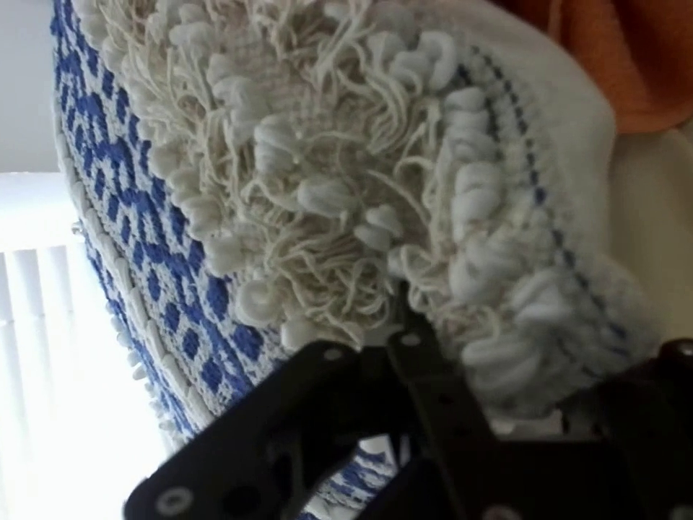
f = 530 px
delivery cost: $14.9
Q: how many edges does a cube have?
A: twelve edges
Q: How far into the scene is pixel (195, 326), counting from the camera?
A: 26.0 centimeters
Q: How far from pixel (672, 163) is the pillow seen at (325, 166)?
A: 11.8 centimeters
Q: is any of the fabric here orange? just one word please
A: yes
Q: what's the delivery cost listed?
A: the delivery cost is $14.9.
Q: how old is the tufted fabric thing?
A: can't tell from the photo
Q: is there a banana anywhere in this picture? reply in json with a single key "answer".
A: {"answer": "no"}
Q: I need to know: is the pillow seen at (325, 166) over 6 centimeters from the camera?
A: yes
